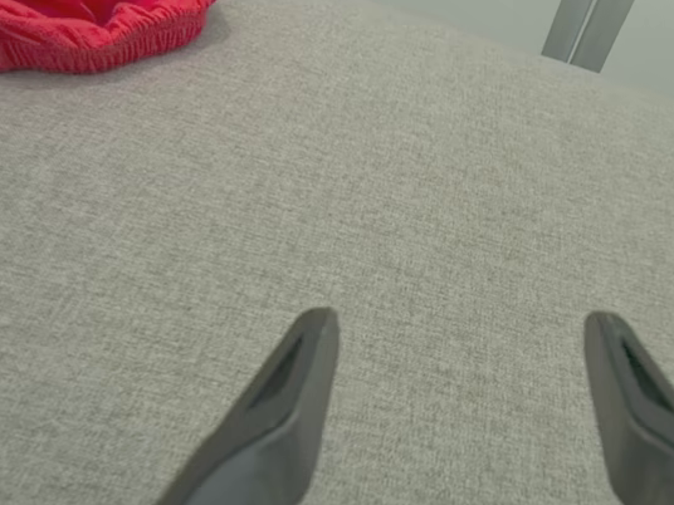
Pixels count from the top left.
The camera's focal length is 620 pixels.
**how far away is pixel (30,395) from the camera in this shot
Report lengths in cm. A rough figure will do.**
I'd estimate 16 cm.

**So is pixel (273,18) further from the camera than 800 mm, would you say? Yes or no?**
no

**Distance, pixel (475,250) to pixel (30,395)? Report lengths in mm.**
Straight line: 142 mm.

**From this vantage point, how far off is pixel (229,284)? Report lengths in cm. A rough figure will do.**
Somewhere near 19 cm.

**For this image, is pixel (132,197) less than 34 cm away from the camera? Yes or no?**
yes

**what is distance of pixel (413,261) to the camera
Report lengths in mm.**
About 210 mm.

